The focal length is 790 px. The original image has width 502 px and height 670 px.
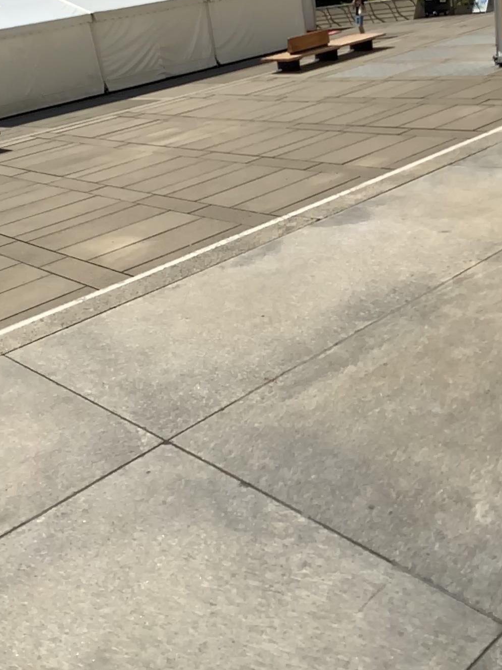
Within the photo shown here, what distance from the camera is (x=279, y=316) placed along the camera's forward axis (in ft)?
11.6

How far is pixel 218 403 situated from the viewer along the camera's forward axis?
2924 mm

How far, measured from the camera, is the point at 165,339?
11.3 feet

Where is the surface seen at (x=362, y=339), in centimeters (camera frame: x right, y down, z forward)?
(45, 2, 320)

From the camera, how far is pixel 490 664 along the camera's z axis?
1709mm

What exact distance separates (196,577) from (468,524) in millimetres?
736

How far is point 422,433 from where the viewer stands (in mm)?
2555

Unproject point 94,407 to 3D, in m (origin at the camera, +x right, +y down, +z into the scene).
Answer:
(-0.61, 0.28, 3.13)

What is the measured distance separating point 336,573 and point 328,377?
1.01 meters

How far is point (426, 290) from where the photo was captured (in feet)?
11.5

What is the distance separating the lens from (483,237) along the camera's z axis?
4047mm

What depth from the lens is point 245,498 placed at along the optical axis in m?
2.42

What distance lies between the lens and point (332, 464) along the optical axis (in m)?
2.49

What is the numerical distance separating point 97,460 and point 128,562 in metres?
0.53

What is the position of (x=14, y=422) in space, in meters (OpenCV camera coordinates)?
(-0.93, 0.34, 3.18)
